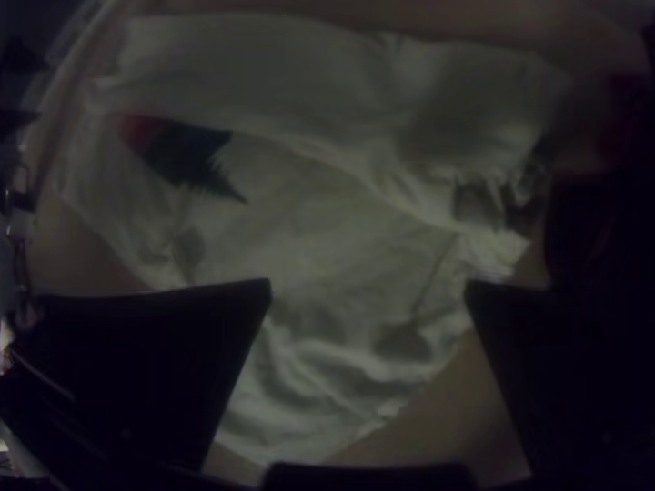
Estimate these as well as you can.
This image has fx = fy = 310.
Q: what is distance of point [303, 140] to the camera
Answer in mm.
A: approx. 231 millimeters
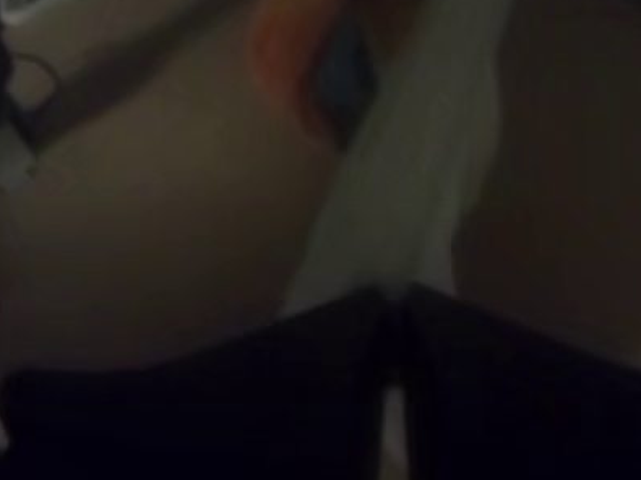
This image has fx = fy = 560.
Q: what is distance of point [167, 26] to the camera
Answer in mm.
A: approx. 600 millimeters
